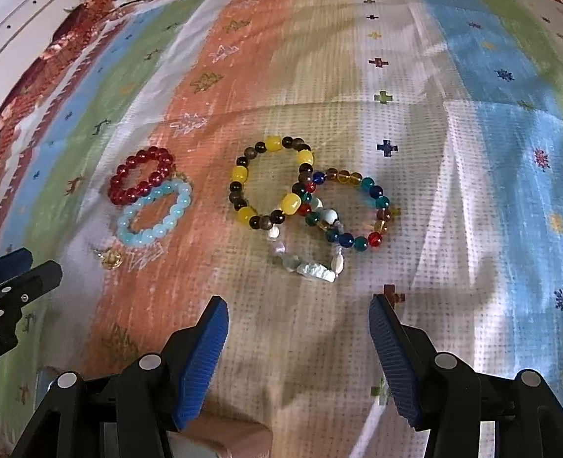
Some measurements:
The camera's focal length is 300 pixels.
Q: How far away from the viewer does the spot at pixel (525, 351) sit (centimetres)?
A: 13.3
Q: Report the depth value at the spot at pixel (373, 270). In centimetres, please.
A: 18.4
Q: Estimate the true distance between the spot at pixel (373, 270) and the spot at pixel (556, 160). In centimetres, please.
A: 20.1
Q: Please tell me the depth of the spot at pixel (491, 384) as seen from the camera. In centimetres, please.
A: 6.3
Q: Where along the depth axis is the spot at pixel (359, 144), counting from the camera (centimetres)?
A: 22.5
